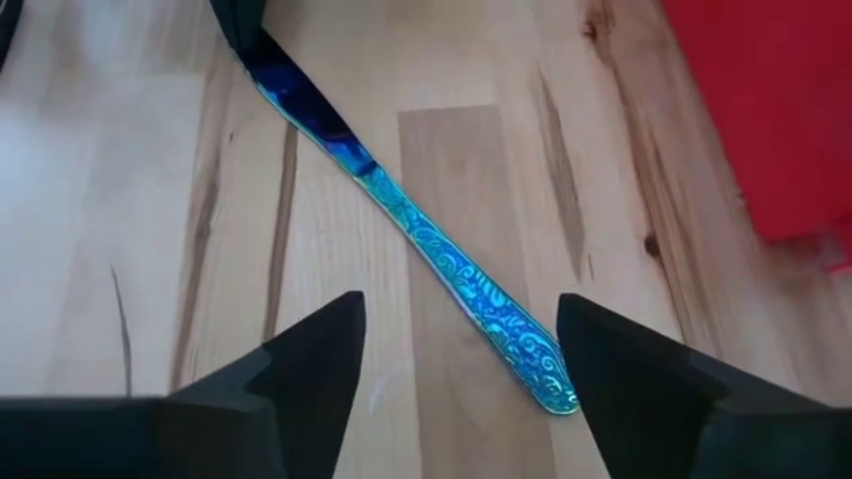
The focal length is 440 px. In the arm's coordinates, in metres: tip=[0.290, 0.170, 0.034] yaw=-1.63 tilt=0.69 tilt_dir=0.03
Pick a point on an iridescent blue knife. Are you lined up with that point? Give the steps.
Iridescent blue knife: pixel (522, 339)
Where the gripper would land if lowered straight down: (462, 333)
Error right in the picture ≈ 0.021 m
Error up in the picture ≈ -0.002 m
Picture right, in the arm's axes = (cos(yaw), sin(yaw)) = (cos(-1.63), sin(-1.63)) = (-0.059, -0.998)
Picture up, in the arm's axes = (-sin(yaw), cos(yaw)) = (0.998, -0.059)
Move = error right * picture right + error up * picture up = 0.021 * (-0.059, -0.998) + (-0.002) * (0.998, -0.059) = (-0.003, -0.021) m
New position = tip + move = (0.290, 0.170) + (-0.003, -0.021) = (0.287, 0.149) m
Length of the move = sqrt((-0.003)^2 + (-0.021)^2) = 0.021 m
Lined up (within 0.02 m)? 0.021 >= 0.02, so no
